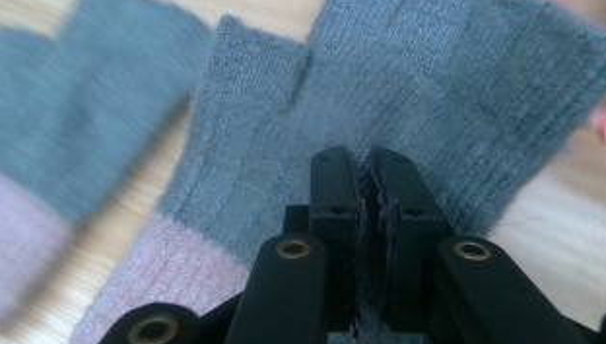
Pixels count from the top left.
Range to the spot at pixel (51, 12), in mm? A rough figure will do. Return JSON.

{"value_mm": 219}

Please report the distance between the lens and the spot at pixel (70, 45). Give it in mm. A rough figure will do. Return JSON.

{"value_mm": 199}

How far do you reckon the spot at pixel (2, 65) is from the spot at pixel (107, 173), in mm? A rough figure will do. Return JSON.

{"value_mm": 82}

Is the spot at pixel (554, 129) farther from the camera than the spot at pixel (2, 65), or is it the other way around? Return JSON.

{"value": "spot at pixel (2, 65)"}

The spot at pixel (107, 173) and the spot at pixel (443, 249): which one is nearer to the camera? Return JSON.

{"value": "spot at pixel (443, 249)"}

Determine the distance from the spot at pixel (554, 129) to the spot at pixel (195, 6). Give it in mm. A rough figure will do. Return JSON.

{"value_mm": 184}

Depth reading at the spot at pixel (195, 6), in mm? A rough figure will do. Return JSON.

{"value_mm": 213}

